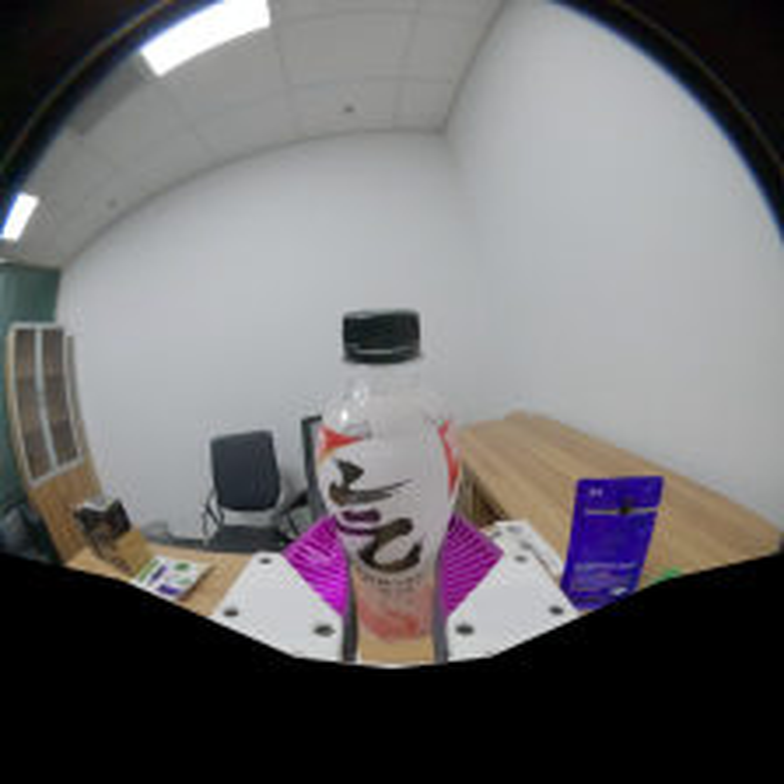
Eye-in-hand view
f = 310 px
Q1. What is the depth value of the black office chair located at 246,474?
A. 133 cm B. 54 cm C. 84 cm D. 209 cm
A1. A. 133 cm

